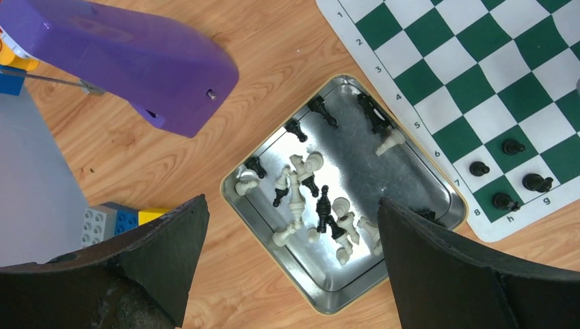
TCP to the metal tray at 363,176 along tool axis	4.7 inches.
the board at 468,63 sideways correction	Right by 7.0 inches.
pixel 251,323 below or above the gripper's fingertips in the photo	Below.
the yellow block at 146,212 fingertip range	11.4 inches.
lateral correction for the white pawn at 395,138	Right.
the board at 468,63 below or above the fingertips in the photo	Above.
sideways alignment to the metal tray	Right by 3.0 inches.
